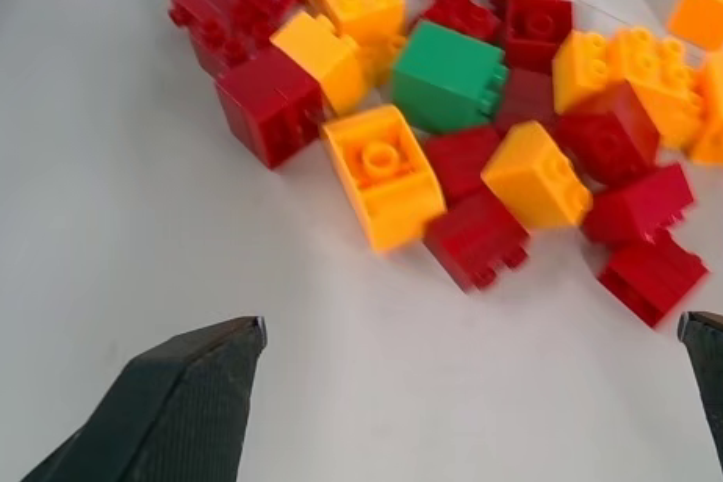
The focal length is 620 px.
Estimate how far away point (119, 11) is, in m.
0.273
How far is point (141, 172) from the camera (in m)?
0.242
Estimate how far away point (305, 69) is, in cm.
22.8
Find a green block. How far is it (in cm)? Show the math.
Pixel: (449, 74)
Edge pixels: (396, 64), (497, 102)
Size in pixels = sqrt((497 - 396)**2 + (102 - 64)**2) = 108 px
Actual size ~ 4.1 cm
Distance from the camera = focal length * actual size / size in pixels = 620 * 4.1 / 108 = 23.5 cm
